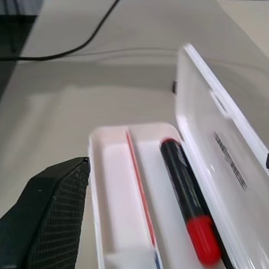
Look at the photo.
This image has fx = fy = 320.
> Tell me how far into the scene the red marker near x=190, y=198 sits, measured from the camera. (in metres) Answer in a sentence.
The range from the camera to the red marker near x=190, y=198 is 0.247 metres.
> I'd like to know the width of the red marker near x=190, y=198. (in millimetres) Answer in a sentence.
The red marker near x=190, y=198 is approximately 19 millimetres in width.
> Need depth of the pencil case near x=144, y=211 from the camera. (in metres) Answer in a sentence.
The distance from the camera to the pencil case near x=144, y=211 is 0.258 metres.
